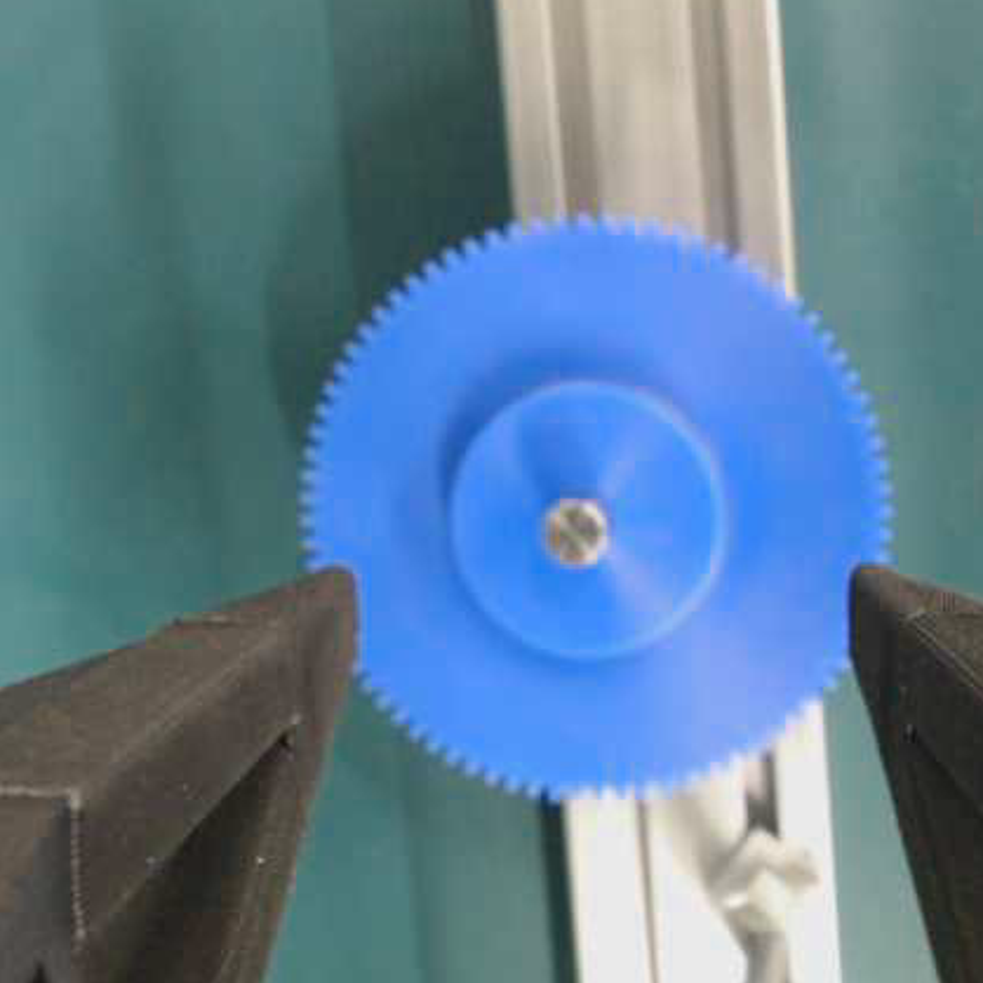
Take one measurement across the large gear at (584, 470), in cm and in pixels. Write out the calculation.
True size ≈ 12.3 cm
Edge pixels: (486, 239), (710, 768)
Apparent size = √((710 − 486)² + (768 − 239)²) = 574 px
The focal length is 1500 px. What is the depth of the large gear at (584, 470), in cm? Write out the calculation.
Depth = focal length × true size / apparent size = 1500 × 12.3 / 574 = 32.1 cm
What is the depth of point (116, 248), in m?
0.372
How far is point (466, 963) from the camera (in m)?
0.389
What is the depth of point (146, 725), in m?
0.114
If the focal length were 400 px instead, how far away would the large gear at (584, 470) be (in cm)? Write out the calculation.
Depth = focal length × true size / apparent size = 400 × 12.3 / 574 = 8.6 cm
